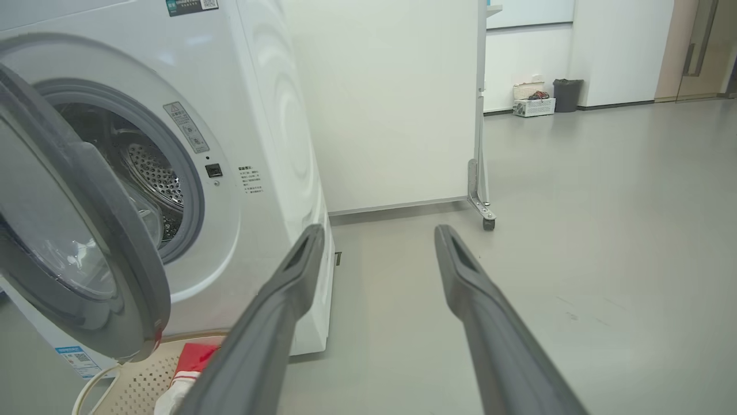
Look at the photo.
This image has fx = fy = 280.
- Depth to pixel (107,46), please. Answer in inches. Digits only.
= 14.4
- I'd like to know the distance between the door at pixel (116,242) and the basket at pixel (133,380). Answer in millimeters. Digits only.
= 468
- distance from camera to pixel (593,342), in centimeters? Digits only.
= 60.8
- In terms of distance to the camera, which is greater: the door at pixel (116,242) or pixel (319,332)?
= pixel (319,332)
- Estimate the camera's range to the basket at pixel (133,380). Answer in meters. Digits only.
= 0.569
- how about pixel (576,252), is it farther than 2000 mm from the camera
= No.
